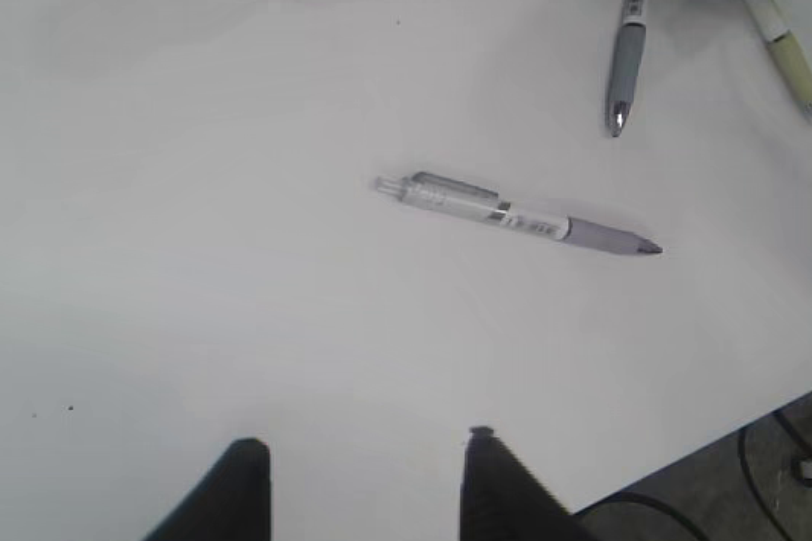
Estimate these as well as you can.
My fingers vs the grey pen near (430, 191): how far apart, left to right?
1: 0.030 meters to the left
2: 0.030 meters to the right
Answer: 2
Is the grey pen near (430, 191) beyond where the jaws end up after a 0.4 meters advance along their pointing direction?
1: No
2: Yes
Answer: 1
